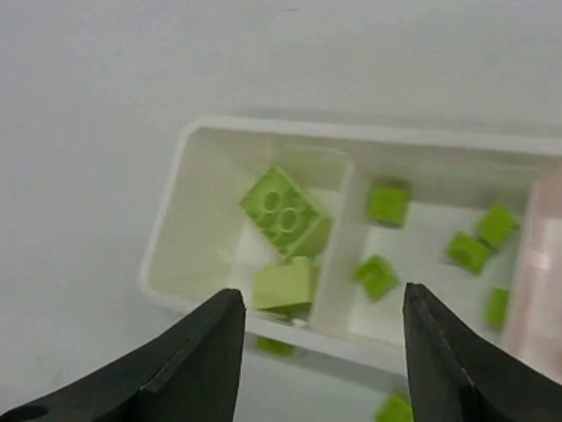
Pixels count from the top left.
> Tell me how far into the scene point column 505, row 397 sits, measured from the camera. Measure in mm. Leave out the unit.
75
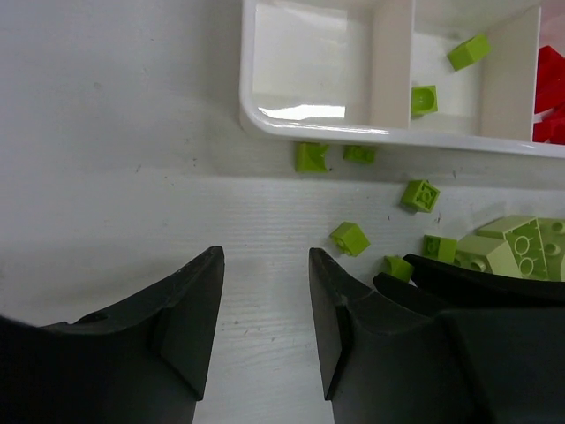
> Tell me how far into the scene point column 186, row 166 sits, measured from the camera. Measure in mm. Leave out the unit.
187
